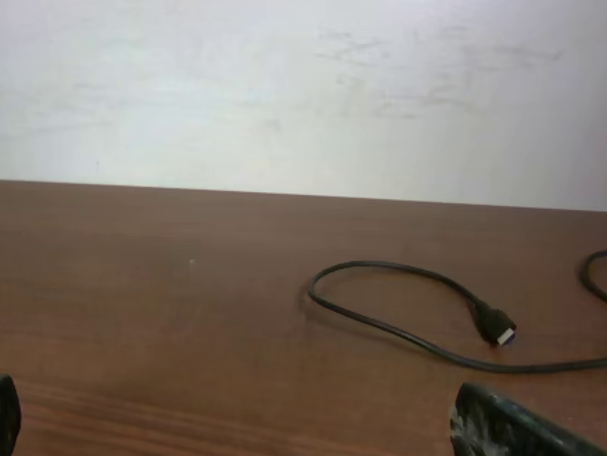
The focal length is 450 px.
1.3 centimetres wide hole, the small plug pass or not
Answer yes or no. No
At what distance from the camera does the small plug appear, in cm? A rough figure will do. 36
